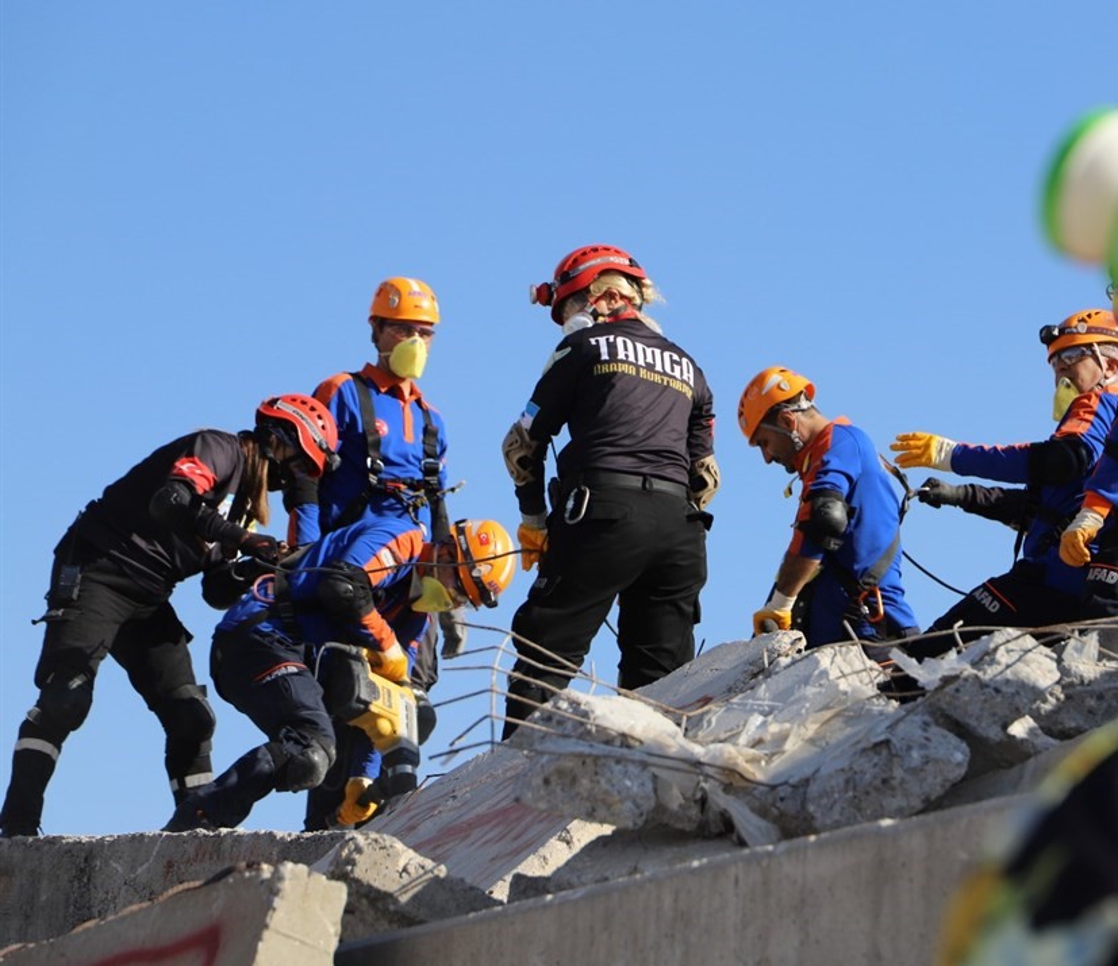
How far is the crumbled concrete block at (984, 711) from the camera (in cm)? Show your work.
Edge pixels: (994, 632), (994, 769)
Actual size ≈ 26.9 cm
Size in the image = 769 - 632 = 137 px
Focal length ≈ 4010 px
Distance = focal length × actual size / size in the image = 4010 × 26.9 / 137 = 787.4 cm
